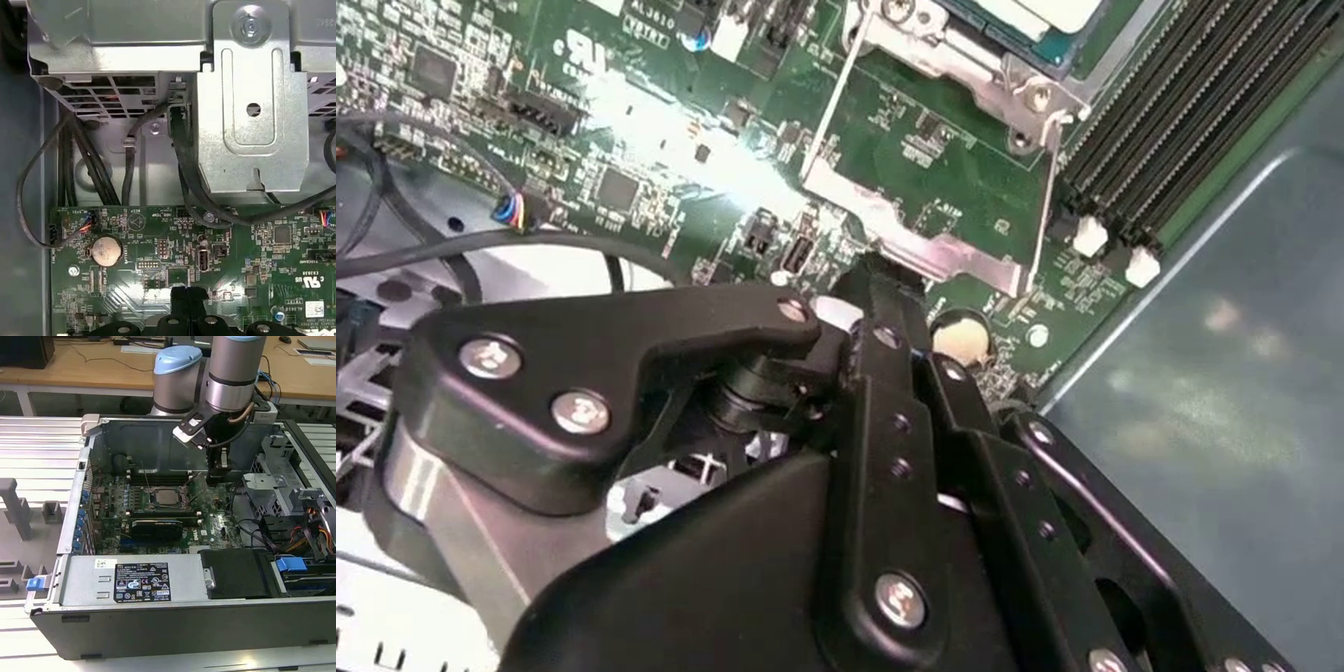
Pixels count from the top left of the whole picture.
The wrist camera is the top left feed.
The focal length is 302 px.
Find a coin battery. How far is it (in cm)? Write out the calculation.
Pixel: (107, 248)
Edges: (95, 262), (117, 240)
Span in pixels = √((117 - 95)² + (262 - 240)²) = 31 px
Physical span ≈ 2.0 cm
Depth = focal length · physical span / span in pixels = 302 · 2.0 / 31 = 19.5 cm
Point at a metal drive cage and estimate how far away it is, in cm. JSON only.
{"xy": [253, 114], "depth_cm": 13.0}
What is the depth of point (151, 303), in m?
0.21
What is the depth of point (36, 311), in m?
0.19
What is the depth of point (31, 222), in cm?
18.5
